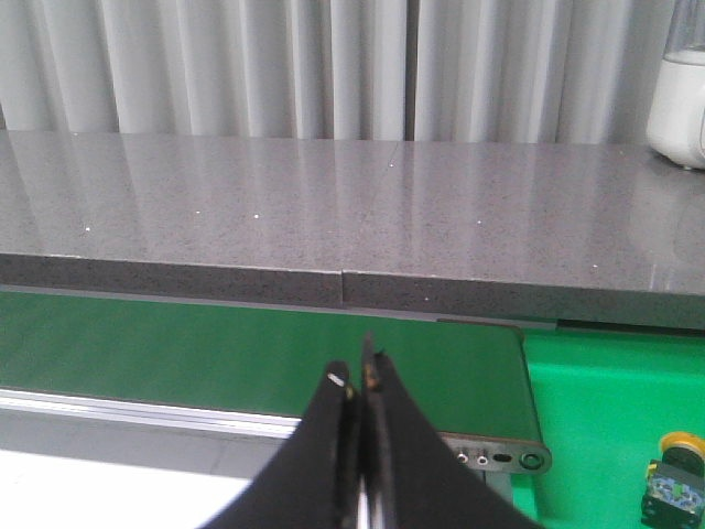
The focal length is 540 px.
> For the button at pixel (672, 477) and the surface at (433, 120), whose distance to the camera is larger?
surface at (433, 120)
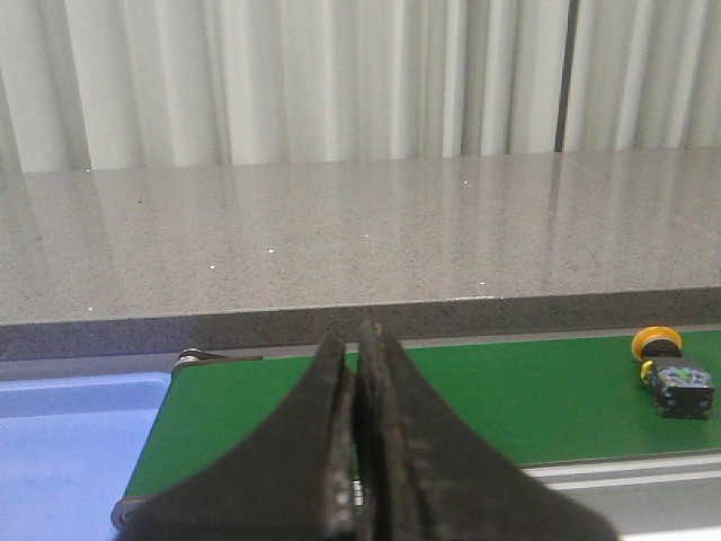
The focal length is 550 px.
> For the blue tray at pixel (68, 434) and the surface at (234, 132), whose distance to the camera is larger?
surface at (234, 132)
